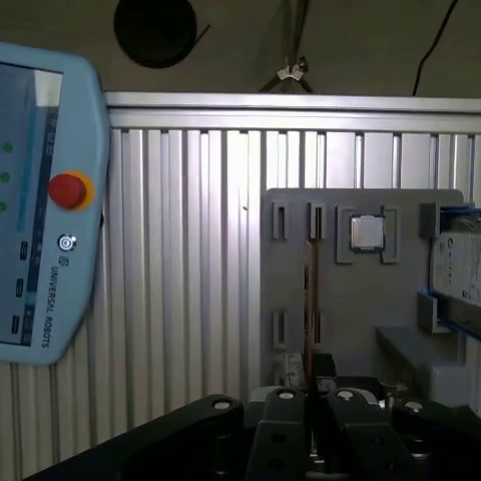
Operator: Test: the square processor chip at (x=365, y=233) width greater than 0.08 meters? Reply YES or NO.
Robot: NO
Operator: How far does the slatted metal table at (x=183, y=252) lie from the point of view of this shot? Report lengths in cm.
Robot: about 40.7 centimeters
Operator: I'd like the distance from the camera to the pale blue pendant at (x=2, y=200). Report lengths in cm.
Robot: about 36.7 centimeters
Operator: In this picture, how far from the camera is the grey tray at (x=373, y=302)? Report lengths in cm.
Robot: about 41.2 centimeters
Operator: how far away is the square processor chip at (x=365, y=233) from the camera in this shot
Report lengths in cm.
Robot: about 39.5 centimeters
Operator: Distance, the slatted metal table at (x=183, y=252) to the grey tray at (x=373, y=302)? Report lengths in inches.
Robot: about 8.0 inches
